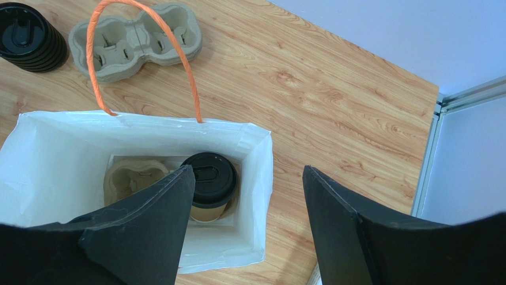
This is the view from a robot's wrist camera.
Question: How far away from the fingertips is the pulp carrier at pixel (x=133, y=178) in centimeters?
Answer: About 33.3 centimeters.

